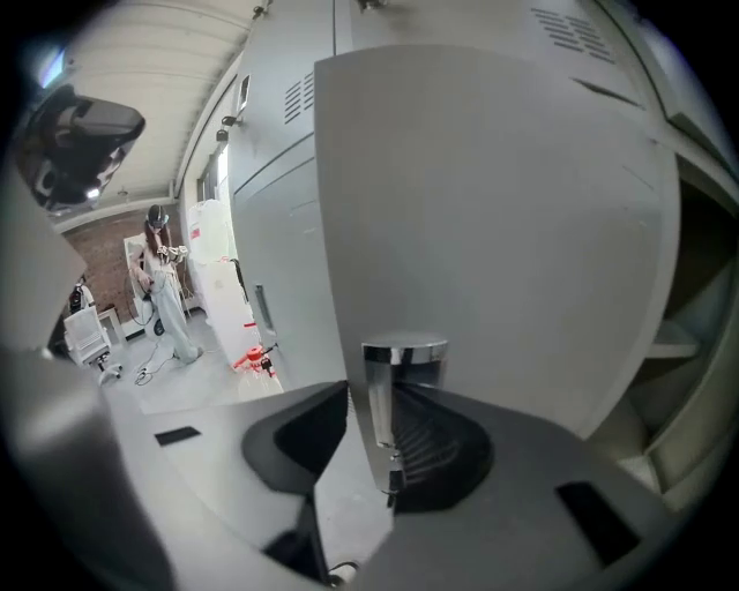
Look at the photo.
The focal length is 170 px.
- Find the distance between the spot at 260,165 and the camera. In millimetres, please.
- 192 mm
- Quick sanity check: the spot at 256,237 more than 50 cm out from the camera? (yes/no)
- no
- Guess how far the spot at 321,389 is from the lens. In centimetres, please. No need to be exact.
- 8 cm
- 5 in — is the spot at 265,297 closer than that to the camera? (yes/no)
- no
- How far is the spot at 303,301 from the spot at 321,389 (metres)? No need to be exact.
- 0.17 m
